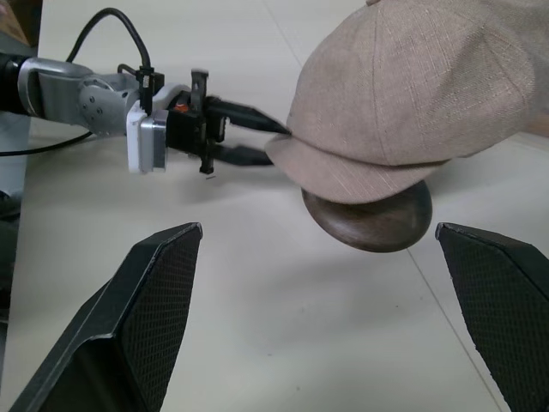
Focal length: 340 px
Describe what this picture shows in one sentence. A robot arm's gripper holds the brim of a beige flat cap that sits above a dark brown rounded base on a pale tabletop, with another gripper's dark fingers in the foreground.
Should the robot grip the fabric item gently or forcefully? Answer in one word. Gently
Please tell me the depth of the spot at pixel (103, 112) as seen from the camera. Tell me briefly. The camera is 30.2 centimeters from the spot at pixel (103, 112).
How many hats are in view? There is one hat.
Give me the range from the camera to the spot at pixel (333, 87). Tell me briefly. That's 25.2 centimeters.
How far back from the lens is the spot at pixel (503, 82)? Tell me briefly. Maybe 20.9 centimeters.
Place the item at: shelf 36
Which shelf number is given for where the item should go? Shelf 36
The hat stand at pixel (371, 215) vs the spot at pixel (506, 332): is the first one farther from the camera? yes
